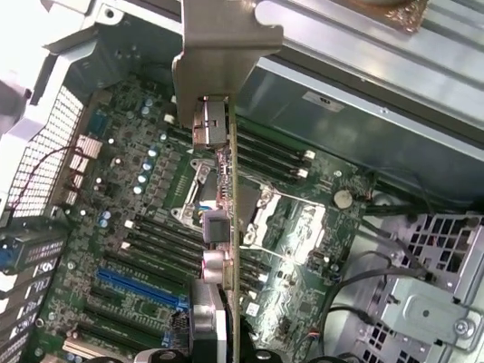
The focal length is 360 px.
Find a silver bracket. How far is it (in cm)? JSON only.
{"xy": [421, 311], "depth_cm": 30.4}
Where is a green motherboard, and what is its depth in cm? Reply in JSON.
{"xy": [132, 259], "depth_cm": 37.5}
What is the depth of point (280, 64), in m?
0.226
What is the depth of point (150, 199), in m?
0.375
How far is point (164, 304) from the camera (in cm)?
37.8
